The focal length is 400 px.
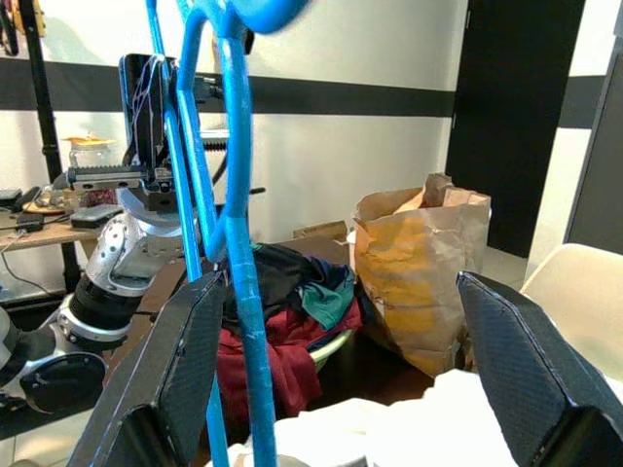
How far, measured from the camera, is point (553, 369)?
71mm

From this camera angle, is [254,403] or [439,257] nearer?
[254,403]

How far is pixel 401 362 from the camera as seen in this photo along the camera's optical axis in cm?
62.6

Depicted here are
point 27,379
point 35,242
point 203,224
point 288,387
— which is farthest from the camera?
point 35,242

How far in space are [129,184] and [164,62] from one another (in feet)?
0.266

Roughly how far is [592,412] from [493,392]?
2.7cm

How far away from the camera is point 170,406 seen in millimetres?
69

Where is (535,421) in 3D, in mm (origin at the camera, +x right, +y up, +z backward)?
(42, -37, -74)

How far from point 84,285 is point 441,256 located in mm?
431

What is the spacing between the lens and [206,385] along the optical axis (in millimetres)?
88

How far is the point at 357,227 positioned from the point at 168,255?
13.21 inches

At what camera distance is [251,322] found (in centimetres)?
10.2

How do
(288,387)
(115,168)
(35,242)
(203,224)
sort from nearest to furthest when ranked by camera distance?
(203,224) < (115,168) < (288,387) < (35,242)

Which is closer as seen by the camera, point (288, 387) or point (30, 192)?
point (288, 387)

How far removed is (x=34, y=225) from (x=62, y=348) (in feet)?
3.446

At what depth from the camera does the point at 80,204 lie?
127.3 cm

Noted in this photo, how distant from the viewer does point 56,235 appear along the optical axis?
45.09 inches

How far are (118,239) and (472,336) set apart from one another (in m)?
0.292

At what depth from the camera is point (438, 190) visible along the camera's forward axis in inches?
26.21

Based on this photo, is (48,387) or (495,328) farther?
(48,387)

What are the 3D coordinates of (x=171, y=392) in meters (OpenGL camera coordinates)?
(-0.025, -0.029, -0.069)

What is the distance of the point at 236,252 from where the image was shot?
0.339 feet

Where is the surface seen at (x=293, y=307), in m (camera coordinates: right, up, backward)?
(-0.025, -0.112, -0.546)
